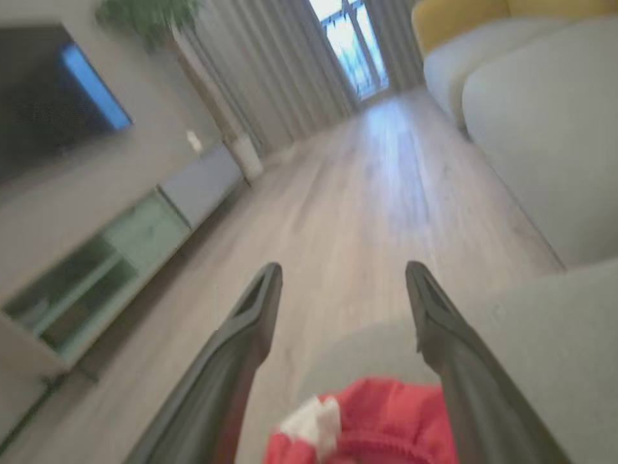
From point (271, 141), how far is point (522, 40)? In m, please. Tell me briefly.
Roughly 2.92 metres.

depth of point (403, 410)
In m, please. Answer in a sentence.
I'd estimate 0.22 metres.

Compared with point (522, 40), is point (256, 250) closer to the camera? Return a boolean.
false

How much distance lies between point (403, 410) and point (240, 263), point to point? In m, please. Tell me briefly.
1.52 metres

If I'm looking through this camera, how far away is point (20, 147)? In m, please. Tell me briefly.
Looks like 1.68 metres.

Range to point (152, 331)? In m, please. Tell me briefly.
Depth: 1.55 metres.

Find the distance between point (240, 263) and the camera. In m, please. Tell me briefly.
Maybe 1.68 metres.

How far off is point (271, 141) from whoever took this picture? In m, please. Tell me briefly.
3.79 metres.

